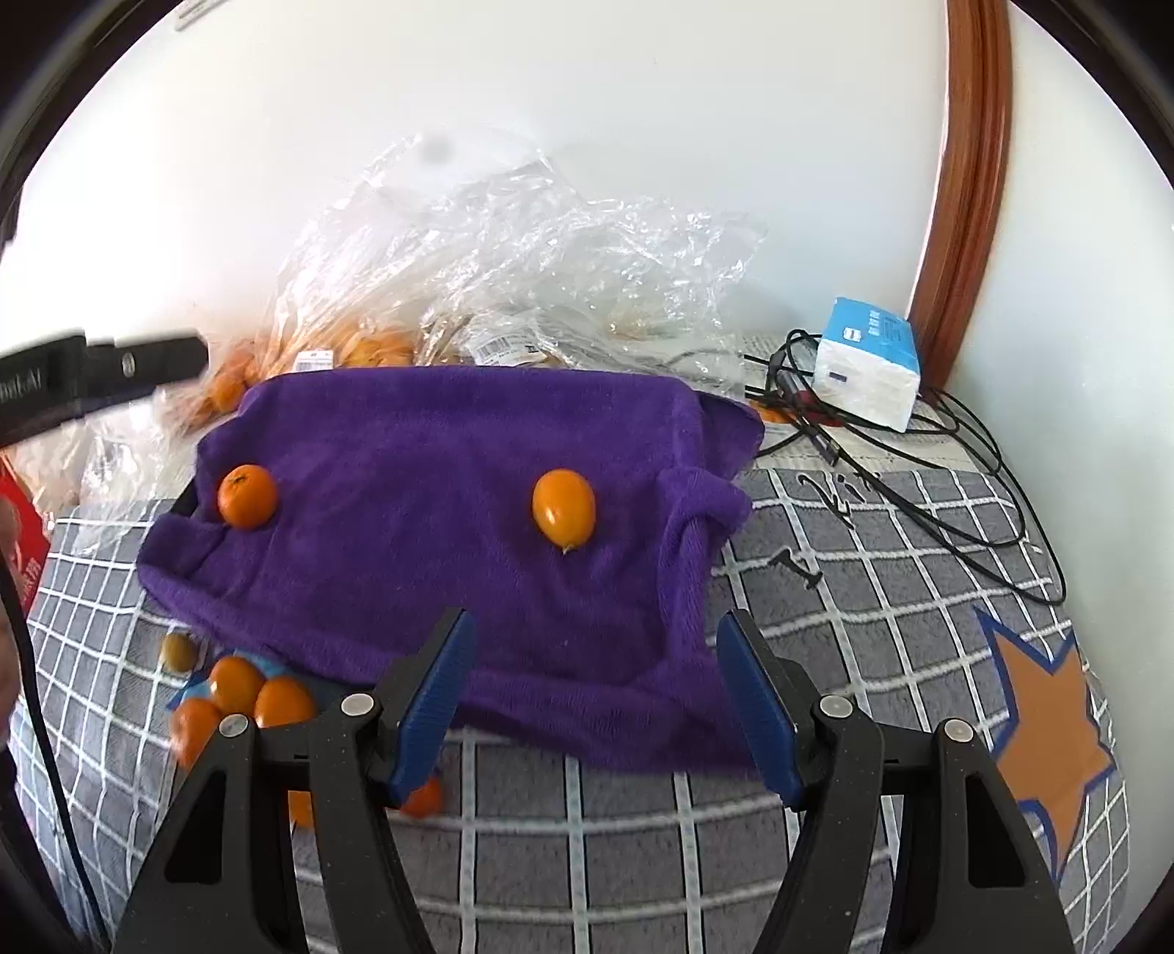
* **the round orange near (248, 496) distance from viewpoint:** 215 mm
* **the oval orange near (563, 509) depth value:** 215 mm
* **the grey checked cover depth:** 208 mm
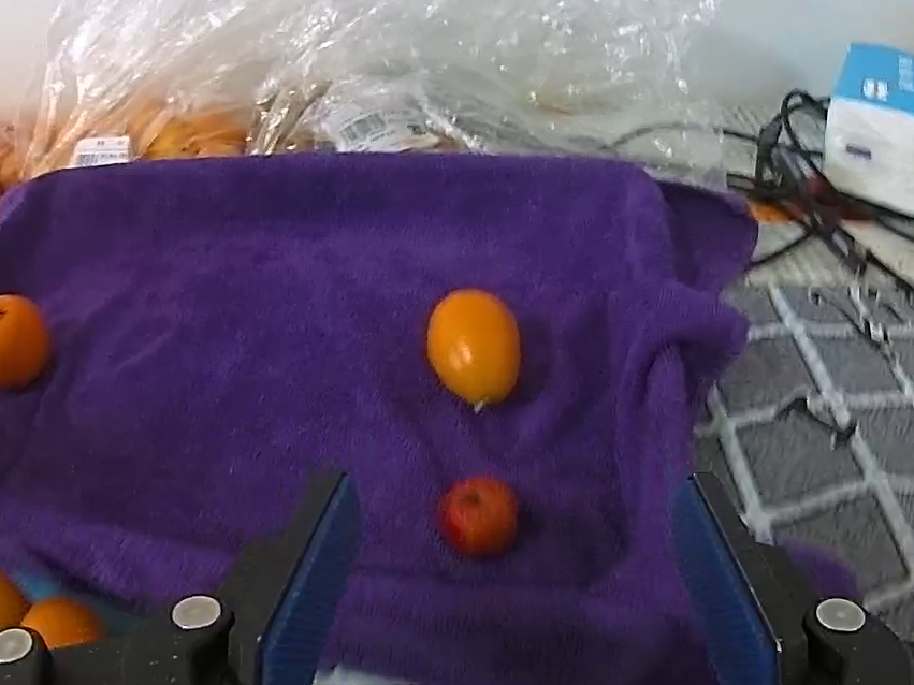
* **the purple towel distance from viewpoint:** 276 mm
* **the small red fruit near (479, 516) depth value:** 174 mm
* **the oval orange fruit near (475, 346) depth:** 215 mm
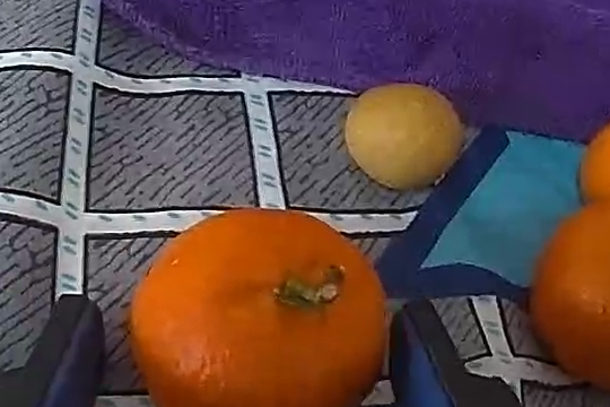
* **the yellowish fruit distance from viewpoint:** 145 mm
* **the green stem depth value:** 101 mm
